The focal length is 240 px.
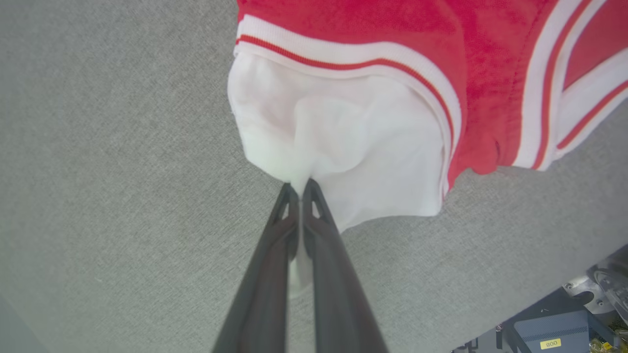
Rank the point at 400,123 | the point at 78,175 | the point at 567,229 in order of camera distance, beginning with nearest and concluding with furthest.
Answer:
the point at 400,123 → the point at 567,229 → the point at 78,175

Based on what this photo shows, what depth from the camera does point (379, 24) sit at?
0.383 feet

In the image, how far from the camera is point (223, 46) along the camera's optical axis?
0.143m

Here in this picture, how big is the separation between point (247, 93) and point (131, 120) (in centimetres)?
10.2

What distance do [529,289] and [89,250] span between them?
34.2 cm

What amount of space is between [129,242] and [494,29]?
0.274m

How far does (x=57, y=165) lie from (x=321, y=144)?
22.2 cm

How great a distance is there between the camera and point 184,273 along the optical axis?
0.178 metres

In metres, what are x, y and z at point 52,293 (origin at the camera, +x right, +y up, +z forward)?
(-0.254, -0.123, 0.214)

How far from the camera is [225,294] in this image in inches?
6.97

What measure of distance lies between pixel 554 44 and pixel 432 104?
70mm

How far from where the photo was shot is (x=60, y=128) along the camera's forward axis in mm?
176

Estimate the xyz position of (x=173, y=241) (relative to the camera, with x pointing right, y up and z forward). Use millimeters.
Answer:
(-103, -54, 174)

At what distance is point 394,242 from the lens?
0.508 feet

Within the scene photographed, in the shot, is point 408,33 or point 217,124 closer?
point 408,33

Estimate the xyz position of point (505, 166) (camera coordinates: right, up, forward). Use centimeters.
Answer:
(11.2, 0.0, 13.8)

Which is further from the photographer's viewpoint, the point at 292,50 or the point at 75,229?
the point at 75,229

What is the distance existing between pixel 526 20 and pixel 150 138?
229 mm

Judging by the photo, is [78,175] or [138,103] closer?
[138,103]

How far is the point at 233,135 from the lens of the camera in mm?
151

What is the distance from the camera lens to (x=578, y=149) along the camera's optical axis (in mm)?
133

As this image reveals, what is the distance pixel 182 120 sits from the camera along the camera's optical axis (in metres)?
0.155

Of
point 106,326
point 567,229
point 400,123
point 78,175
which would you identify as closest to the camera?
point 400,123
